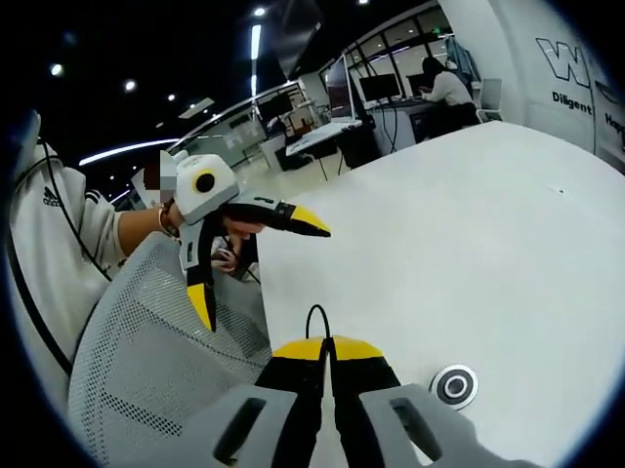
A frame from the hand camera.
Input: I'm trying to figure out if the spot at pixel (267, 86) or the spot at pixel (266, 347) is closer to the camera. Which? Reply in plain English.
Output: Should be the spot at pixel (266, 347).
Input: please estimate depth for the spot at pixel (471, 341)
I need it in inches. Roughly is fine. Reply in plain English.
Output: Roughly 6 inches from the viewpoint.
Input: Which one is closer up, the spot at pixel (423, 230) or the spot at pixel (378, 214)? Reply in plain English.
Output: The nearer one is the spot at pixel (423, 230).
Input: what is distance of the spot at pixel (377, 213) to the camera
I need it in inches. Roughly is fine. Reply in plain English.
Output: It's 14 inches away.
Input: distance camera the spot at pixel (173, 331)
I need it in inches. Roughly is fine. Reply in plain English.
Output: 6 inches.
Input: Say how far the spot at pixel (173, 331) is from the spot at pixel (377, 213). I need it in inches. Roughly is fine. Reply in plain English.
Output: Roughly 14 inches.
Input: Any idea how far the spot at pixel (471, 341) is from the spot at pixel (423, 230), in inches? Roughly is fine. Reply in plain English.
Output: About 7 inches apart.
